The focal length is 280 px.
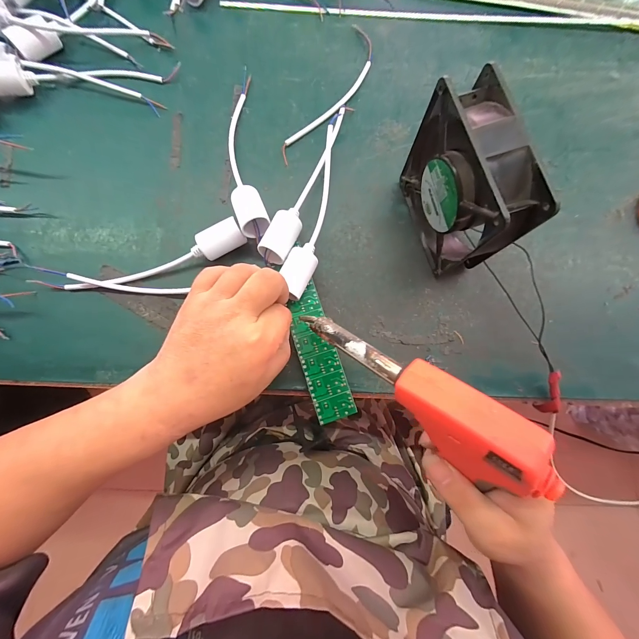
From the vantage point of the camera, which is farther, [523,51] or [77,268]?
[523,51]

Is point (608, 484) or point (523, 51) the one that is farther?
point (608, 484)

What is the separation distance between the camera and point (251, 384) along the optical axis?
20.3 cm

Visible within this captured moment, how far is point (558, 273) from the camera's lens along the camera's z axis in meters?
0.30

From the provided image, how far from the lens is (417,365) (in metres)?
0.18

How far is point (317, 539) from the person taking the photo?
7.35 inches

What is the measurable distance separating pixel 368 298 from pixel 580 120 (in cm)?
33.3

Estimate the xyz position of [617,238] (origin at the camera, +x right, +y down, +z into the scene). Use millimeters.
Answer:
(326, -88, 308)

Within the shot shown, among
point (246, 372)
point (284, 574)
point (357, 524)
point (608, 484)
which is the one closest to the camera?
point (284, 574)

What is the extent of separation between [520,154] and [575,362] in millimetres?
216

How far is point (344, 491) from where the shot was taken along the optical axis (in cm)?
26.6

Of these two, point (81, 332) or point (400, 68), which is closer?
point (81, 332)

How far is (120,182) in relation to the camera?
308 millimetres

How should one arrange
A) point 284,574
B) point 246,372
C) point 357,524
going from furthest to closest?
point 357,524
point 246,372
point 284,574

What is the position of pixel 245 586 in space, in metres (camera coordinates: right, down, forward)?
(-0.038, 0.137, 0.144)

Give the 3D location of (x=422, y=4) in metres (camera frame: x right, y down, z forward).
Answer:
(0.126, -0.384, 0.343)

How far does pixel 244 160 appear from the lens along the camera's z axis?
0.31m

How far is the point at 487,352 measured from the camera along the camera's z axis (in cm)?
28.5

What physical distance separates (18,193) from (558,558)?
1.959 ft

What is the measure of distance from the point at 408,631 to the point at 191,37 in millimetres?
589

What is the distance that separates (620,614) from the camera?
1022 mm

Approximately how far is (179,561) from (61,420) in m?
0.12

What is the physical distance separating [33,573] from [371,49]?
588 millimetres
